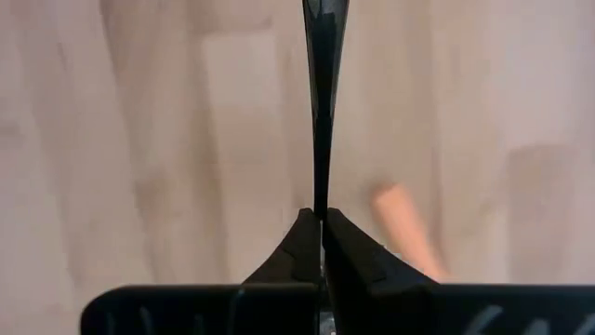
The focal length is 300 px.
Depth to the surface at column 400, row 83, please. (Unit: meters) 0.174 m
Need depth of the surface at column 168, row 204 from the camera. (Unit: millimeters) 170 mm
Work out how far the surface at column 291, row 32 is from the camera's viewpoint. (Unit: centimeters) 16.5 cm
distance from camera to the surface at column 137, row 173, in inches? 6.5 in
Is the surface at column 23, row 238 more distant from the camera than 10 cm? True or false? true
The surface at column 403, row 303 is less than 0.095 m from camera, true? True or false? true
